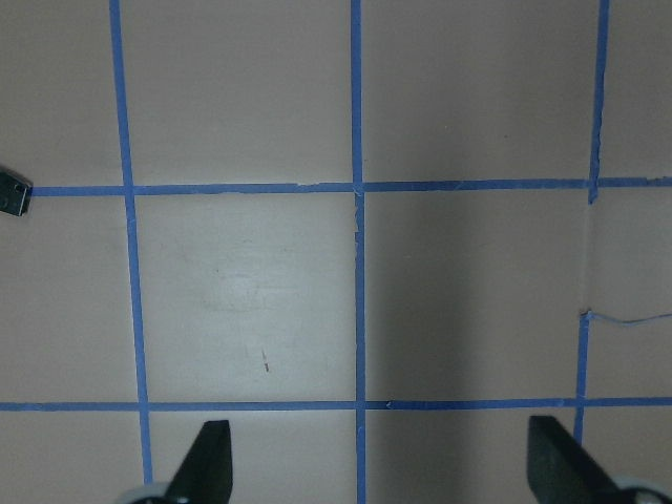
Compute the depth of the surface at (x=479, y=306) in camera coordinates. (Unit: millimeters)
522

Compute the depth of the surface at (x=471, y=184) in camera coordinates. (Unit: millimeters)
505

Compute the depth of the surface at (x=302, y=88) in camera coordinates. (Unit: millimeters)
493

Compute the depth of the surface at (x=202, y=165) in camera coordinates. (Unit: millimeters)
505

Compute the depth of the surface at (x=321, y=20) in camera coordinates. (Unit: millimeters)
484

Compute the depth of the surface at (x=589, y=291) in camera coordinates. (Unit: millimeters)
519

